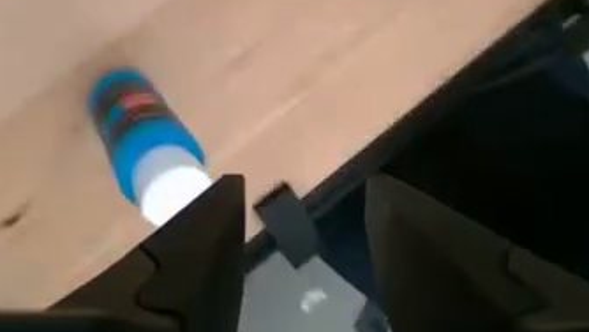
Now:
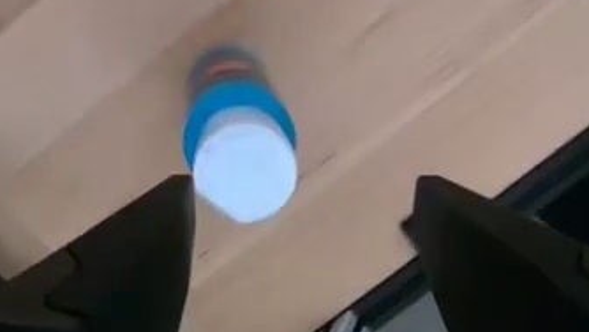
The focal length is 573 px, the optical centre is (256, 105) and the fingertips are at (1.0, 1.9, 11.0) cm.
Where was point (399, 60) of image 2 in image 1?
[262, 80]
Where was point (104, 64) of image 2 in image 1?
[9, 85]
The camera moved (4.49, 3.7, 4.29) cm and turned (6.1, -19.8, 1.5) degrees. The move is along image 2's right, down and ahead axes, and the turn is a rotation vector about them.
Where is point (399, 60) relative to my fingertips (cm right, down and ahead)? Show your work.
In image 1: (262, 80)
Lens distortion: small
With the camera's turn undone = (262, 80) rotated by (-6.1, 19.8, -1.5) degrees = (470, 139)
Parallax in y = 139 - 60 = 79 px
Pixels from centre = 139 - 105 = 34 px
Depth = (focal length * move down - pixels from centre * move ahead) / parallax = (573 * 3.7 - 34 * 4.29) / 79 = (2120.1 - 145.86) / 79 = 1974.24 / 79 = 25.0 cm
Right of the camera = (x - centre x) * depth / focal length = (399 - 256) * 25.0 / 573 = 6.2 cm
Down from the camera = (y - centre y) * depth / focal length = (60 - 105) * 25.0 / 573 = -2.0 cm
Offset = (right, down, depth) - fingertips = (6.2, -2.0, 25.0) - (1.0, 1.9, 11.0) = (5.2, -3.9, 14.0) cm
If I closed now, would that point be between the fingertips? no
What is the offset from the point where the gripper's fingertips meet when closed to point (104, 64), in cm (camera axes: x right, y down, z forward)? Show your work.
In image 1: (9, 85)
Lens distortion: small
With the camera's turn undone = (9, 85) rotated by (-6.1, 19.8, -1.5) degrees = (221, 149)
Parallax in x = 221 - 104 = 117 px
Pixels from centre = 221 - 256 = -35 px
Depth = (focal length * move right - pixels from centre * move ahead) / parallax = (573 * 4.49 - (-35) * 4.29) / 117 = (2572.77 - (-150.15)) / 117 = 2722.92 / 117 = 23.3 cm
Right of the camera = (x - centre x) * depth / focal length = (104 - 256) * 23.3 / 573 = -6.2 cm
Down from the camera = (y - centre y) * depth / focal length = (64 - 105) * 23.3 / 573 = -1.7 cm
Offset = (right, down, depth) - fingertips = (-6.2, -1.7, 23.3) - (1.0, 1.9, 11.0) = (-7.2, -3.6, 12.3) cm
If I closed now, would that point be between the fingertips? no
